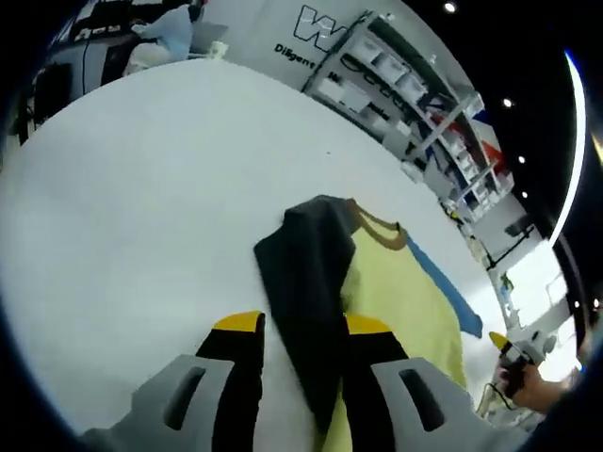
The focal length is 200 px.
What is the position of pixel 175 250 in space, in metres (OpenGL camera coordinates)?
(-0.091, -0.018, -0.118)

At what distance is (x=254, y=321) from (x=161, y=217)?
10.6 centimetres

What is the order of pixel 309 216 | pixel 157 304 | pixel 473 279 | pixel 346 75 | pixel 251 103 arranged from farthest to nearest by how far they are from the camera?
pixel 346 75 → pixel 473 279 → pixel 251 103 → pixel 309 216 → pixel 157 304

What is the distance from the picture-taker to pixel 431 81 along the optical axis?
170.5 centimetres

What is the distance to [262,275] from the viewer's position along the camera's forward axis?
0.458 feet

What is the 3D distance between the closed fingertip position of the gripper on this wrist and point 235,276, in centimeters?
5.1

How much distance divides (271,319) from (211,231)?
0.081 m

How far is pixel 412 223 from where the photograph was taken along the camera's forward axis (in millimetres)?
434

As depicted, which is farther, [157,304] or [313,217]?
[313,217]

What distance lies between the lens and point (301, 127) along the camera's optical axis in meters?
0.416

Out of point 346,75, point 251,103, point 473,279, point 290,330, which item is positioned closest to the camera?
point 290,330

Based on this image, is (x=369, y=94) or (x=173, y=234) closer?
(x=173, y=234)

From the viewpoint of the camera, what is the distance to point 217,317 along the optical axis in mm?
109

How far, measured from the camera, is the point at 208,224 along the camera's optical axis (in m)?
0.147

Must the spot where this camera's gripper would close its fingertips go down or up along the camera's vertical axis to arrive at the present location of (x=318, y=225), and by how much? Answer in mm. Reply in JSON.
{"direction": "up", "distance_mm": 50}

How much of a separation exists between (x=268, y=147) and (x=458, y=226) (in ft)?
4.726

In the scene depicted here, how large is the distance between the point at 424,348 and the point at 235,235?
0.260 metres

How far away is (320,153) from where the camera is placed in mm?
368

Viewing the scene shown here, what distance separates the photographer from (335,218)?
0.187 metres

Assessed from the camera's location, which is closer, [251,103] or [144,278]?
[144,278]

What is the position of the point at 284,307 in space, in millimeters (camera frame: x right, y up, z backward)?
(-15, -56, -129)

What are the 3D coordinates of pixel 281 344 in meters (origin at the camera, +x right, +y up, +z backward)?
(-0.017, -0.082, -0.120)

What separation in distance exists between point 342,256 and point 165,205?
5.98 inches

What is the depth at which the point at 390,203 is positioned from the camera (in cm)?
42.1

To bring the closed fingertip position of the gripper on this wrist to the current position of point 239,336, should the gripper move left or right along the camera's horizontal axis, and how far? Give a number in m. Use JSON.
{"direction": "left", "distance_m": 0.028}

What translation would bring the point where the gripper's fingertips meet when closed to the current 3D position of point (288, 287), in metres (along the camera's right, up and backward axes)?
(-0.009, 0.006, -0.013)

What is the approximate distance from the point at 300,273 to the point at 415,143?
282.3 cm
